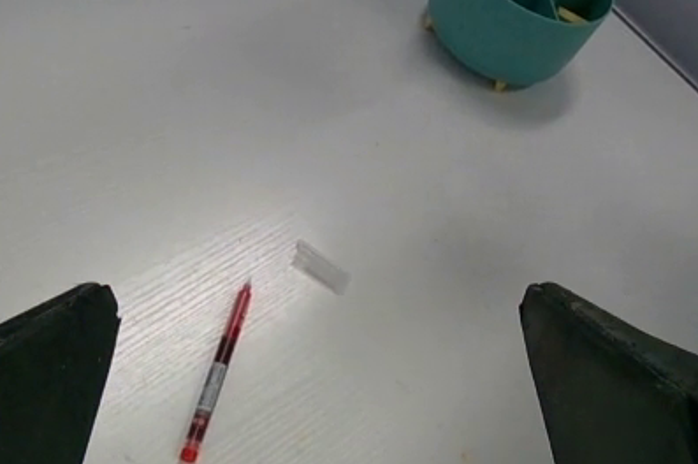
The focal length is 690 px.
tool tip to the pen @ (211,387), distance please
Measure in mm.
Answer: 273 millimetres.
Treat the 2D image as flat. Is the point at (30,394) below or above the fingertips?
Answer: Below.
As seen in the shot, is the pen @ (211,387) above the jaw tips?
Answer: No.
